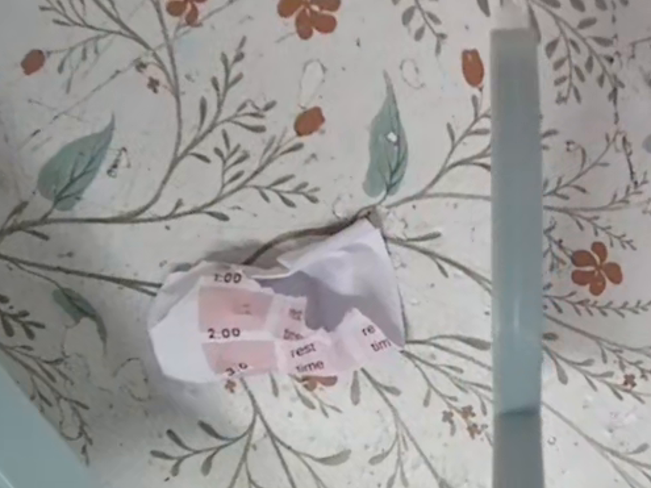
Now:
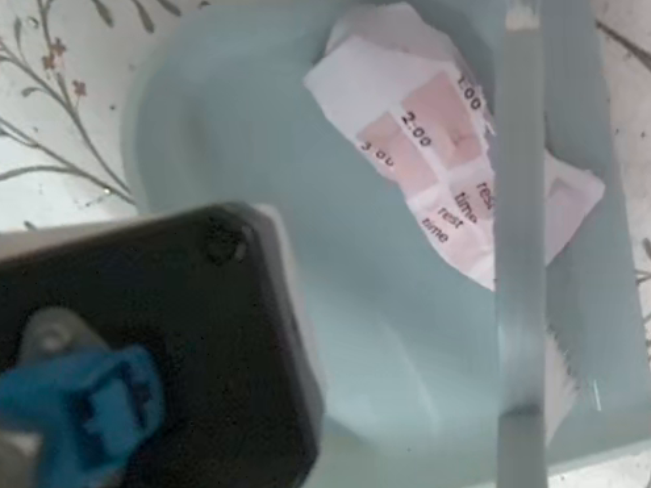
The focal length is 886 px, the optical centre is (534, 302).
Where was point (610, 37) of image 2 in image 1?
[101, 280]
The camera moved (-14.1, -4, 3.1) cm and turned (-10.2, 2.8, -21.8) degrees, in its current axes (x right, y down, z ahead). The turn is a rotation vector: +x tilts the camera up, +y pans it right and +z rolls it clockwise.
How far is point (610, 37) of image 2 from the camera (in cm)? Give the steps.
Match in image 1: (101, 280)
Lens distortion: small, but non-square pixels can throw off triangulation
Estimated depth: about 22.0 cm
